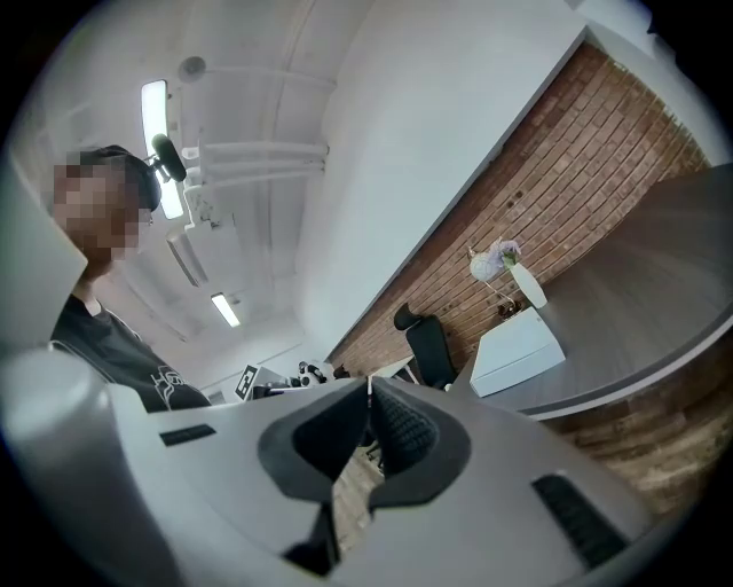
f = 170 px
How far away from the viewer does the folder at 518,350 sit? 37 cm
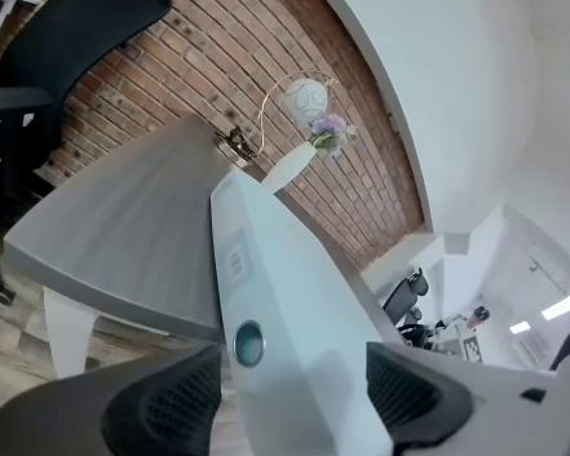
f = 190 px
How far away from the viewer does the surface at 394,149 sit? 103 cm
